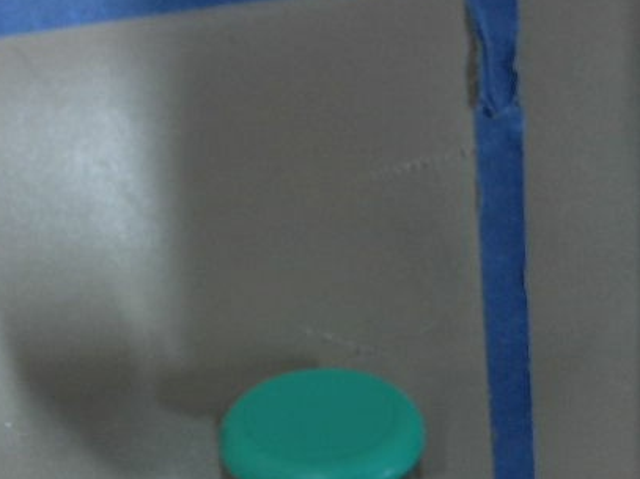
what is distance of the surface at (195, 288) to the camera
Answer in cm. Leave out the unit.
14.9
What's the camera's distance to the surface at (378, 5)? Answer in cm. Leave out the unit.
14.1
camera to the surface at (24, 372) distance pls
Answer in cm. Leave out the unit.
14.8
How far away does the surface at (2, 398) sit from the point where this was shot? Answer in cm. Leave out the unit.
14.9
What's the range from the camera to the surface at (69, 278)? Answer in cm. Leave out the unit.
14.5
